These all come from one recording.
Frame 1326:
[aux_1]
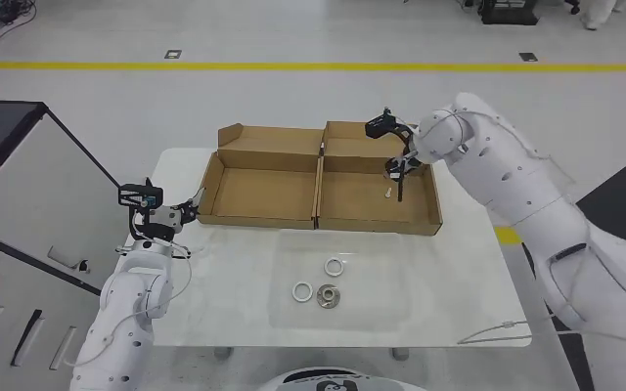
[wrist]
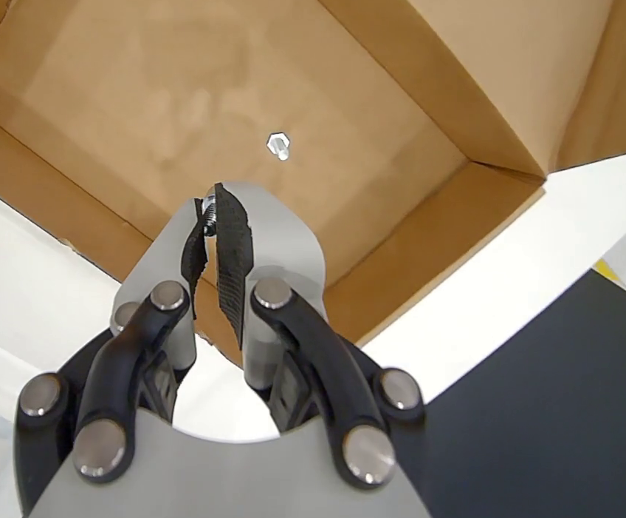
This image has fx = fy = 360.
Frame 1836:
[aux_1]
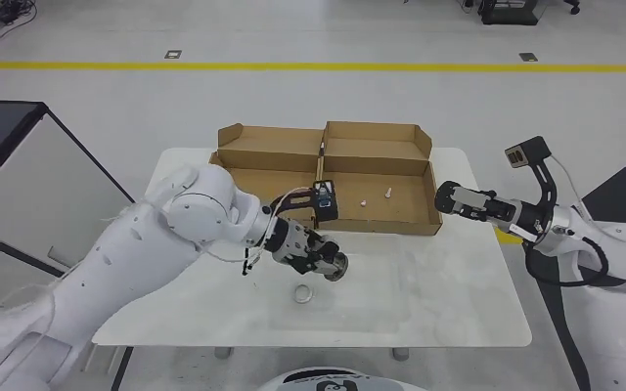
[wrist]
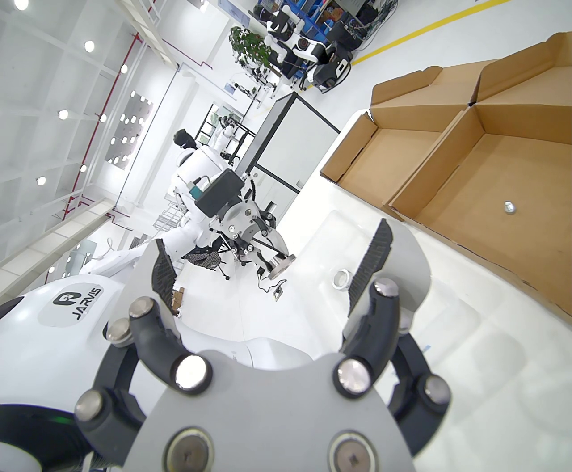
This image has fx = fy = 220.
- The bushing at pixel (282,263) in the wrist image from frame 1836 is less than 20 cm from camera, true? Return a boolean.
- False
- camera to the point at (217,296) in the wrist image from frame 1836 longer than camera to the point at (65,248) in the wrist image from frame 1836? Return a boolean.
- False
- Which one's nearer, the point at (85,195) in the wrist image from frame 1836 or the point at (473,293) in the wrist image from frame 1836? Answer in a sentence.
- Between the point at (85,195) in the wrist image from frame 1836 and the point at (473,293) in the wrist image from frame 1836, the lens is nearest to the point at (473,293) in the wrist image from frame 1836.
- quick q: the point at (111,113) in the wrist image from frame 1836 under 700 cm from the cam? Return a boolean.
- True
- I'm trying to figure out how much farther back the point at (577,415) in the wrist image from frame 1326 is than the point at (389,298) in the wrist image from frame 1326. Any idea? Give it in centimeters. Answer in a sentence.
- From the viewpoint, the point at (577,415) in the wrist image from frame 1326 is farther than the point at (389,298) in the wrist image from frame 1326 by approximately 57.3 cm.
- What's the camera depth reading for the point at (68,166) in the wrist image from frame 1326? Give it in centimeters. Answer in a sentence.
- The camera's distance to the point at (68,166) in the wrist image from frame 1326 comes out to 22.0 cm.
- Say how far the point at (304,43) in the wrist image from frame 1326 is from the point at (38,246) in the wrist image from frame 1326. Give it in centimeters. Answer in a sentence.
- A straight line from the point at (304,43) in the wrist image from frame 1326 to the point at (38,246) in the wrist image from frame 1326 would be 25.5 cm long.
